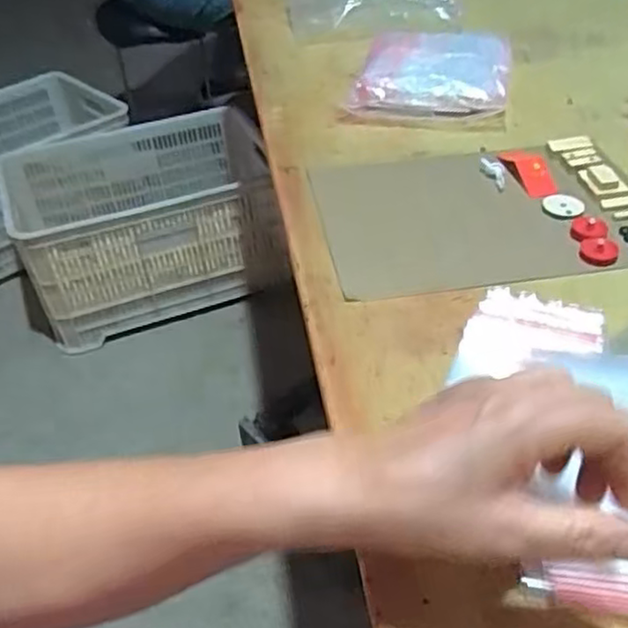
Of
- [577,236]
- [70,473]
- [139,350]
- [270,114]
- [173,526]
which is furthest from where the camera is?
[139,350]

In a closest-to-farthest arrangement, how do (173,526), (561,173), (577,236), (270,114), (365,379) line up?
1. (173,526)
2. (365,379)
3. (577,236)
4. (561,173)
5. (270,114)

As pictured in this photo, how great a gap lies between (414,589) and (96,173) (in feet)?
5.363

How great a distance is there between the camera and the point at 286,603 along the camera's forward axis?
42.12 inches

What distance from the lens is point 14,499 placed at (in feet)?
1.066

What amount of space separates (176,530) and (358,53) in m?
0.780

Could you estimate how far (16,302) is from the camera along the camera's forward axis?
1.729 metres

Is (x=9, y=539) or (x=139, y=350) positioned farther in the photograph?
(x=139, y=350)

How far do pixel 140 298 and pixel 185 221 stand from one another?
0.204m

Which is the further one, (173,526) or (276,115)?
(276,115)

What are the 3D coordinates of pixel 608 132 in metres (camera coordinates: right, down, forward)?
(0.298, -0.182, 0.703)

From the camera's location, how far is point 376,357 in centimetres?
45.6

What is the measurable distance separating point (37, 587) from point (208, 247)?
52.54 inches

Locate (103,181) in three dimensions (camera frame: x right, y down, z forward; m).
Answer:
(-0.525, -0.328, 1.780)

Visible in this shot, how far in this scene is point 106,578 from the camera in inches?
12.02

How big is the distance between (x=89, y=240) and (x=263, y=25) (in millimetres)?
666

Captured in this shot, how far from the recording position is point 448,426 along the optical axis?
0.919 feet

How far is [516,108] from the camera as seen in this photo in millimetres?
744

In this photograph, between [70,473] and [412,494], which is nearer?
[412,494]

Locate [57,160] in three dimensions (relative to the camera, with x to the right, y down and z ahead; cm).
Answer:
(-62.5, -37.0, 174.8)

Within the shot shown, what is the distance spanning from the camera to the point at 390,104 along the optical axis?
29.33 inches

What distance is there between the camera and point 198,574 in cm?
32.0

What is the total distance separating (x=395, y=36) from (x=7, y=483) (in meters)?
0.692
